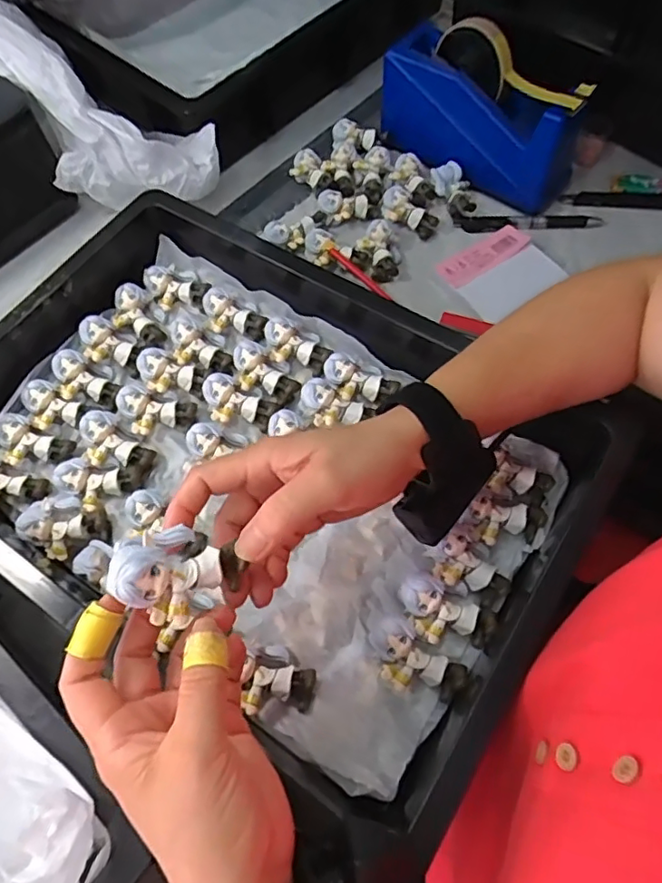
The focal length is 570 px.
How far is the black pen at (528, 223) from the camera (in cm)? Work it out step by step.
Opposite edges: (454, 225), (603, 223)
Real span across the view ≈ 14.2 cm
Apparent span = √((603 - 454)² + (225 - 223)²) = 149 px
Depth = focal length × real span / apparent span = 570 × 14.2 / 149 = 54.3 cm
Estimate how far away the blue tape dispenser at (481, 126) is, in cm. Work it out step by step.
Opposite edges: (384, 55), (573, 153)
Real span across the view ≈ 20.1 cm
Apparent span = √((573 - 384)² + (153 - 55)²) = 213 px
Depth = focal length × real span / apparent span = 570 × 20.1 / 213 = 53.8 cm
